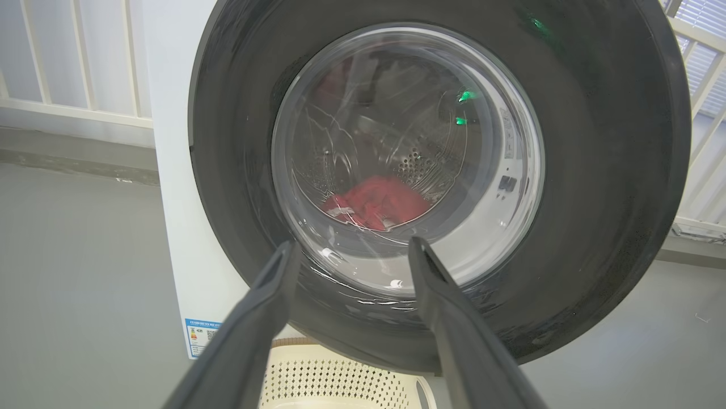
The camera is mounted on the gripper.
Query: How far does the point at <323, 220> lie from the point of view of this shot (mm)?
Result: 442 millimetres
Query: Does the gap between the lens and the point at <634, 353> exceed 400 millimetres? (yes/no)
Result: yes
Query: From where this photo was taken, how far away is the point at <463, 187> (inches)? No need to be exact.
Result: 16 inches
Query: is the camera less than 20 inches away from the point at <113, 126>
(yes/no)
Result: no
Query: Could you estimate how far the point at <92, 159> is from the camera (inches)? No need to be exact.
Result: 36 inches
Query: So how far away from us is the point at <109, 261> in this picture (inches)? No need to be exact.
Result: 27 inches
